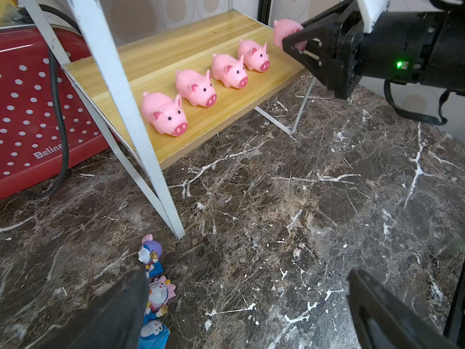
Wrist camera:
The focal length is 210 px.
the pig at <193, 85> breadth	0.040 m
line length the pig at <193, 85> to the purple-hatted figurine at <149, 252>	0.205 m
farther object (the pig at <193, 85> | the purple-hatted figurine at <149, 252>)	The purple-hatted figurine
